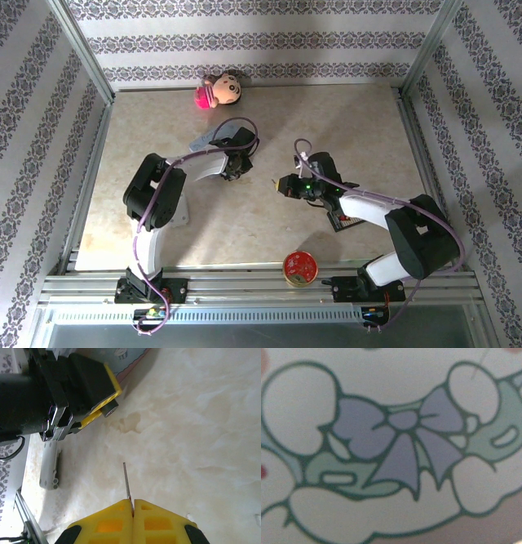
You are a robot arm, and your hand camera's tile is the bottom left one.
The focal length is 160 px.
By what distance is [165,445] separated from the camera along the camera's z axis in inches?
6.56

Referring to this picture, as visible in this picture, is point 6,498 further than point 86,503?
Yes

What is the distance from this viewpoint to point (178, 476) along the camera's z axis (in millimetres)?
152

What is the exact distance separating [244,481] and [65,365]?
0.185 metres

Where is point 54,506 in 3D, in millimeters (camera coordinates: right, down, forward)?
(-174, 136, 357)

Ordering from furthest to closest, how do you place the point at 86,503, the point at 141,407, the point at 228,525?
1. the point at 86,503
2. the point at 141,407
3. the point at 228,525

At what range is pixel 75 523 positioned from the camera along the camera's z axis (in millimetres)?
66

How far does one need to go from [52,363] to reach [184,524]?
0.149 meters

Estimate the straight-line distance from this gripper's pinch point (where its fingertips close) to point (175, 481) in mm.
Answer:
73

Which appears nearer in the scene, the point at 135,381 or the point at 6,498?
the point at 135,381

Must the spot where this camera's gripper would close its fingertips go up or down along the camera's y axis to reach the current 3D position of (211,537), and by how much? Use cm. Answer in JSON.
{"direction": "down", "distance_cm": 3.8}

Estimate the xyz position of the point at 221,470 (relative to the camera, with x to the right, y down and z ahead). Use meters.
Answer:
(0.072, 0.019, 0.126)

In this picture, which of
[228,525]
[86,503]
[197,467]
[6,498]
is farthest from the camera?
[6,498]

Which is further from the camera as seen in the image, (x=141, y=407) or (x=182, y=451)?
(x=141, y=407)

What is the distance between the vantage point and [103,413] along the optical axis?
214 mm

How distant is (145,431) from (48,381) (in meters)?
0.109

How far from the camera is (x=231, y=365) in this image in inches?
5.11

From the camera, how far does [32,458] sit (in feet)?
1.734

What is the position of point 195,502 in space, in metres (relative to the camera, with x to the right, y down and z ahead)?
(0.056, 0.049, 0.139)

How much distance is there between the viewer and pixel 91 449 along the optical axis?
10.54 inches

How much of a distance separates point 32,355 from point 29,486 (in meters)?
0.504

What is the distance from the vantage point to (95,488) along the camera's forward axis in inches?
9.72

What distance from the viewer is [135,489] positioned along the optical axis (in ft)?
0.620

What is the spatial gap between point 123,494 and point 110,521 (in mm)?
134

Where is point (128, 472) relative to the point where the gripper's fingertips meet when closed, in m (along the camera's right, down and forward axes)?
(-0.004, -0.003, 0.106)

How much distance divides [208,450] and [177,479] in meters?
0.040

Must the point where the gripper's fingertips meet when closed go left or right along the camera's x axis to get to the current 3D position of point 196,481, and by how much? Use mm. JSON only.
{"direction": "right", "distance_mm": 57}
